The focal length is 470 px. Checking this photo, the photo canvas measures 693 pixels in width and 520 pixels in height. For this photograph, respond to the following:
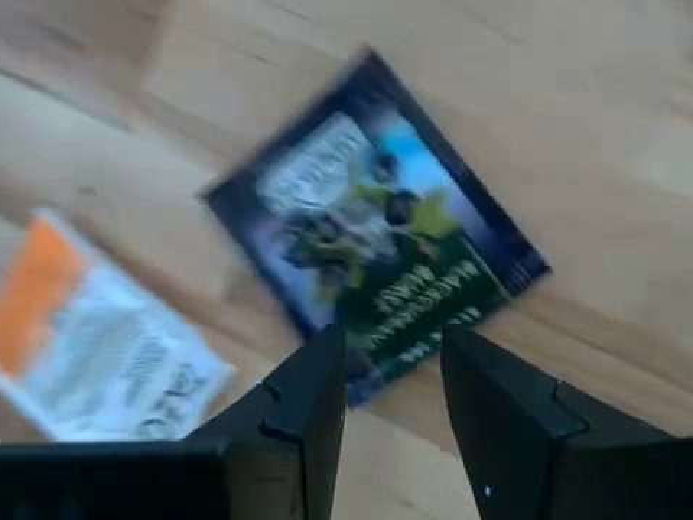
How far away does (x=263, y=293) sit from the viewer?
13.8 centimetres

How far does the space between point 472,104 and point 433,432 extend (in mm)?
89

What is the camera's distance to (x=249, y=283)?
0.457 ft

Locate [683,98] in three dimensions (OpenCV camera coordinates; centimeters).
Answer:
(8.1, -3.9, 11.0)

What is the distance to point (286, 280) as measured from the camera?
133 mm

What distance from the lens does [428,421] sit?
0.423 feet

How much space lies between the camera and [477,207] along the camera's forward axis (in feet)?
0.391

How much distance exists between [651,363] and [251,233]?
0.363ft

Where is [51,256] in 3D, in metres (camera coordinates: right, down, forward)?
(-0.095, -0.001, 0.153)

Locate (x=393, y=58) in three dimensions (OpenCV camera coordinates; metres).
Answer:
(0.013, -0.054, 0.126)

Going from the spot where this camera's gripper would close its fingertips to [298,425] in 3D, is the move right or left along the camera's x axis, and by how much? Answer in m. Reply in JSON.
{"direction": "left", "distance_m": 0.019}

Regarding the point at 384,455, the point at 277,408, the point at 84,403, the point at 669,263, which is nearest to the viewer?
the point at 277,408

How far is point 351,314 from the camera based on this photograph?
5.06 inches

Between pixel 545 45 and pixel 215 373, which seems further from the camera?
pixel 215 373

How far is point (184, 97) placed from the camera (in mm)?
141

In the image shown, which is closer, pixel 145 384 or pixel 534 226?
pixel 534 226

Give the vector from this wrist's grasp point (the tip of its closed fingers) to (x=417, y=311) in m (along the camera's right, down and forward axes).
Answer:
(0.006, -0.005, 0.015)

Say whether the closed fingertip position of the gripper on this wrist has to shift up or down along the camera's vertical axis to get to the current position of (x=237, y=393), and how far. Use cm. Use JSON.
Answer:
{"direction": "down", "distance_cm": 2.2}

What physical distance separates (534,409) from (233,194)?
10.1cm

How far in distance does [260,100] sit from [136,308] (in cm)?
7.4

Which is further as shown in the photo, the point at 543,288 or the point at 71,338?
the point at 71,338

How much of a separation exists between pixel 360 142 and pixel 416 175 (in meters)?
0.018

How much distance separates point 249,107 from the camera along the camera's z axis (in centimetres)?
13.6

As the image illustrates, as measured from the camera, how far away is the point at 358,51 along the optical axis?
0.420 ft

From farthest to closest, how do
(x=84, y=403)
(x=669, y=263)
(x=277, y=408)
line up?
(x=84, y=403), (x=669, y=263), (x=277, y=408)

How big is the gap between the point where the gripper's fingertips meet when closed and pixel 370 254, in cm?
2.7
